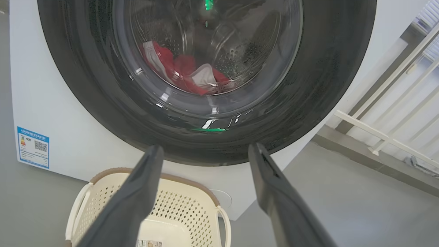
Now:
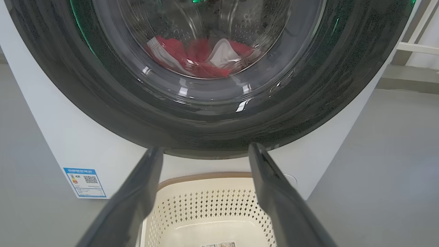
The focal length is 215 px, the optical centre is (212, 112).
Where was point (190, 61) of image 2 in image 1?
[177, 74]
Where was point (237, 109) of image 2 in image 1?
[204, 125]
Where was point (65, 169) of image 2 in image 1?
[19, 128]
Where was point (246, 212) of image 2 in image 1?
[180, 218]
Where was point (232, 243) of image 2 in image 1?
[159, 243]
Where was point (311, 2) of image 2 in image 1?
[282, 63]
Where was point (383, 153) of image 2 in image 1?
[307, 199]
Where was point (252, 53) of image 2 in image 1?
[227, 84]
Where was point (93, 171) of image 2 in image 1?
[47, 139]
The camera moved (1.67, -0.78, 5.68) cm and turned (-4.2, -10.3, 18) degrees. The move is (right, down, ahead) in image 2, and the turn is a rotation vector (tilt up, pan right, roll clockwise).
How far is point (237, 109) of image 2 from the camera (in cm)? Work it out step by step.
Same point in image 1: (204, 125)
Lens distortion: small
With the camera's turn undone = (204, 125) rotated by (4.2, 10.3, -18) degrees = (244, 105)
Disparity in x = 244 − 237 = 7 px, too small to triangulate
Depth by eye ≈ 33.3 cm
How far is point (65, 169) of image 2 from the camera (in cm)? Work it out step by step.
Same point in image 1: (19, 128)
Lens distortion: too large to triangulate
Depth by eye ≈ 42.5 cm
